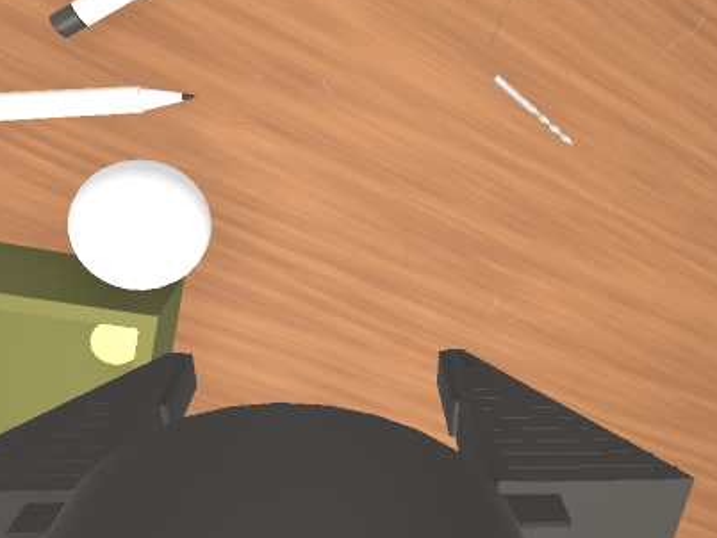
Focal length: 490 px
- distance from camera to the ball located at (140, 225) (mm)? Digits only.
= 198
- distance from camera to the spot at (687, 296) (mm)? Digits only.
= 318
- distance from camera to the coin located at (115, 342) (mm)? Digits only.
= 266
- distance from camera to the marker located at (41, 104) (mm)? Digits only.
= 219
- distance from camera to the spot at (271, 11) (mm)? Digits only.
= 232
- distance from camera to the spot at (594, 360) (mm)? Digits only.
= 322
